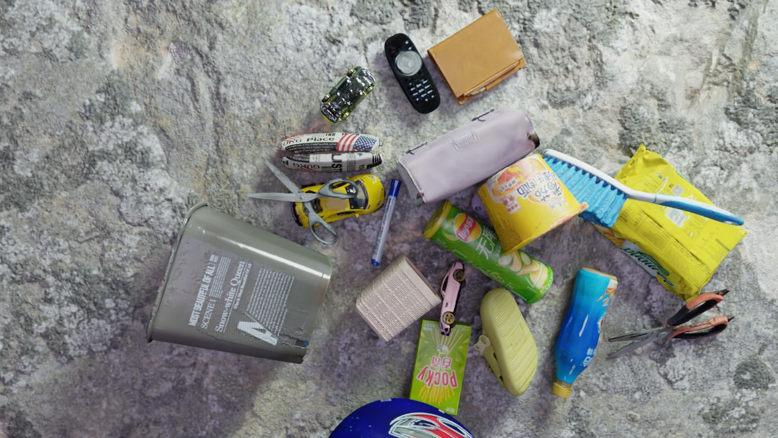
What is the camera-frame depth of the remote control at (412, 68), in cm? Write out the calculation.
Edges: (392, 36), (432, 112)
Real size across the line of sight ~ 13.9 cm
Size in pixels = sqrt((432 - 392)**2 + (112 - 36)**2) = 86 px
Focal length ~ 560 px
Distance from the camera = focal length * real size / size in pixels = 560 * 13.9 / 86 = 90.5 cm
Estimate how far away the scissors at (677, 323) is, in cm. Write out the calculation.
Edges: (610, 341), (727, 315)
Real size across the line of sight ~ 20.4 cm
Size in pixels = sqrt((727 - 610)**2 + (341 - 315)**2) = 120 px
Distance from the camera = focal length * real size / size in pixels = 560 * 20.4 / 120 = 95.2 cm
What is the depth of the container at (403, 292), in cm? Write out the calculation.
Edges: (367, 324), (424, 276)
Real size across the line of sight ~ 11.9 cm
Size in pixels = sqrt((424 - 367)**2 + (324 - 276)**2) = 75 px
Distance from the camera = focal length * real size / size in pixels = 560 * 11.9 / 75 = 88.9 cm
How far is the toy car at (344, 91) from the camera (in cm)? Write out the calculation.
Edges: (369, 71), (325, 117)
Real size across the line of sight ~ 10.3 cm
Size in pixels = sqrt((369 - 325)**2 + (117 - 71)**2) = 64 px
Distance from the camera = focal length * real size / size in pixels = 560 * 10.3 / 64 = 90.1 cm
